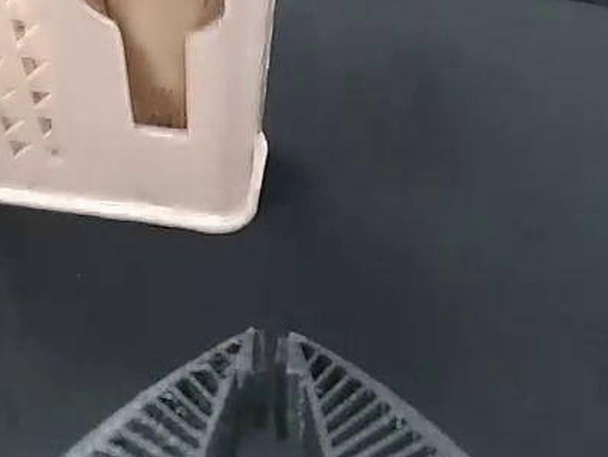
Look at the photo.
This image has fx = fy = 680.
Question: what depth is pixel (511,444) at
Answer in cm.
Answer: About 25.2 centimeters.

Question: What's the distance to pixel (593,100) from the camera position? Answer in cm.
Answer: 35.6 centimeters or so.

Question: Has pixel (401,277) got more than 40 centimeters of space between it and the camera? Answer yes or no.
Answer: No

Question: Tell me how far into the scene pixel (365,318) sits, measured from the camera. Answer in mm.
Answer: The camera is 276 millimeters from pixel (365,318).

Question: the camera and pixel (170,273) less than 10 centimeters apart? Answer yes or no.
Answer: No

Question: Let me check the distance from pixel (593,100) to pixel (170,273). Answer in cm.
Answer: Approximately 23.4 centimeters.

